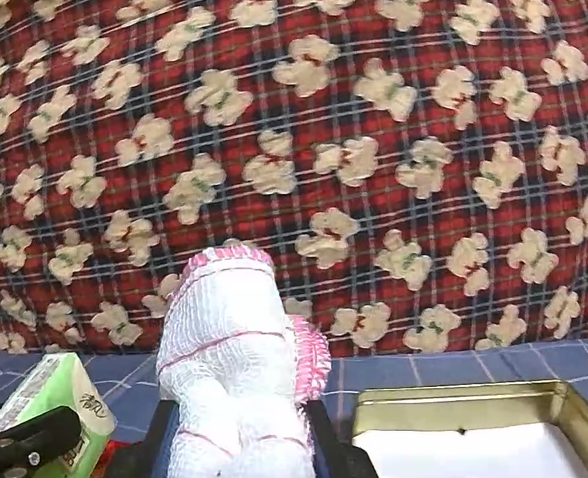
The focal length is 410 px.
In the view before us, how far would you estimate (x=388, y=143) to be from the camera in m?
0.47

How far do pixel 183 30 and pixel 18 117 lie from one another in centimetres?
26.9

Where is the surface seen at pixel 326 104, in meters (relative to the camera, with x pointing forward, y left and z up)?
(0.462, -0.041, 0.159)

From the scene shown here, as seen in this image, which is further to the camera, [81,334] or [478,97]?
[81,334]

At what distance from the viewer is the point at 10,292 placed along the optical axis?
525 millimetres

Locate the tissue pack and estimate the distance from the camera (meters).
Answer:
[62, 383], 0.146 meters

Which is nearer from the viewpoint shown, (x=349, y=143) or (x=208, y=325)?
(x=208, y=325)

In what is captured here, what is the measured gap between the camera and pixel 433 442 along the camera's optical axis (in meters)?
0.29

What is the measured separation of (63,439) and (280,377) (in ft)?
0.31

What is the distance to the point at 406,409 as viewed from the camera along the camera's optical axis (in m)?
0.31

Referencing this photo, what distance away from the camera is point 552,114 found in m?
0.45

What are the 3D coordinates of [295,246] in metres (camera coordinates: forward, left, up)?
(0.491, -0.002, -0.010)

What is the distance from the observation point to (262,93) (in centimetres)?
45.8

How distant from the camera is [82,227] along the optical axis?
0.49 meters

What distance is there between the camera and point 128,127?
47.1 cm

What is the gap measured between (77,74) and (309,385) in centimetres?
54.6

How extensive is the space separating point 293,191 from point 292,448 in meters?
0.41

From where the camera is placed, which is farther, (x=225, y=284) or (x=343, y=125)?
(x=343, y=125)
